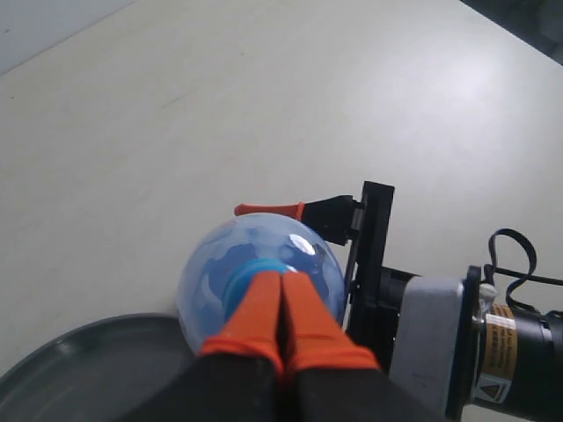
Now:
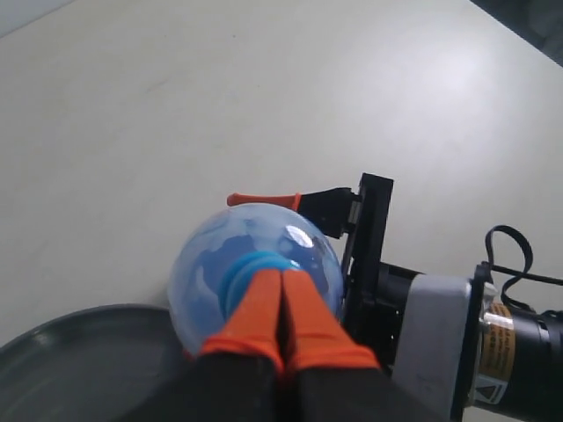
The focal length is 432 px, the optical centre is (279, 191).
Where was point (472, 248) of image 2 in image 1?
[479, 252]
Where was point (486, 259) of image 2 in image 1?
[490, 262]
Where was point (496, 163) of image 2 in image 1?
[499, 168]
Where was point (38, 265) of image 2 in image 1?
[59, 278]
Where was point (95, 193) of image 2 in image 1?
[111, 210]
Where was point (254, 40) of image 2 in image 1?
[258, 61]
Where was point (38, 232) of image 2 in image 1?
[58, 248]
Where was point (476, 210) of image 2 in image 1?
[481, 215]
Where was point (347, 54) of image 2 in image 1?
[347, 70]
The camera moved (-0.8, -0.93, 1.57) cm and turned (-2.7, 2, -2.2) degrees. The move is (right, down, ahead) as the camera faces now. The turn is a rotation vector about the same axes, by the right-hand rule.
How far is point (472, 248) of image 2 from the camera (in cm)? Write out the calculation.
Same point in image 1: (479, 252)
Lens distortion: small
Corrected for the turn = (479, 252) rotated by (2.7, -2, 2.2) degrees = (458, 238)
Parallax in x = 458 − 472 = -14 px
Pixels from centre = 458 − 279 = 179 px
Depth = (focal length × move right − pixels from centre × move ahead) / parallax = (432 × (-0.8) − 179 × 1.57) / (-14) = (-345.6 − 281.03) / (-14) = -626.63 / (-14) = 44.8 cm
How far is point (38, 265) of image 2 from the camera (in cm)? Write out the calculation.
Same point in image 1: (59, 278)
Lens distortion: small
Corrected for the turn = (59, 278) rotated by (2.7, -2, 2.2) degrees = (39, 250)
Parallax in y = 250 − 265 = -15 px
Pixels from centre = 250 − 191 = 59 px
Depth = (focal length × move down − pixels from centre × move ahead) / parallax = (432 × (-0.93) − 59 × 1.57) / (-15) = (-401.76 − 92.63) / (-15) = -494.39 / (-15) = 33.0 cm
